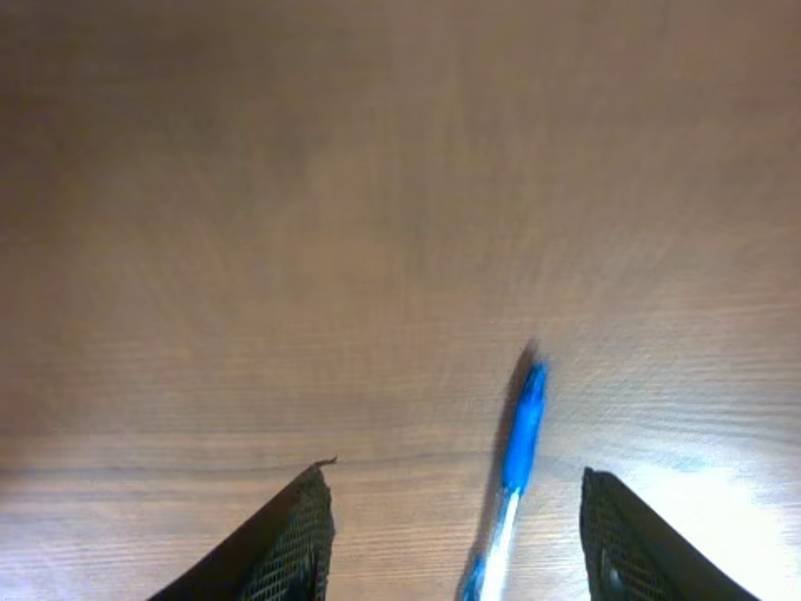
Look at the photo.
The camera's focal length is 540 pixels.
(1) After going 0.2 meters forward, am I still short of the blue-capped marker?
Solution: no
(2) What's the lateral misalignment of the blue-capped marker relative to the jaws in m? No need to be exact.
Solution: right 0.02
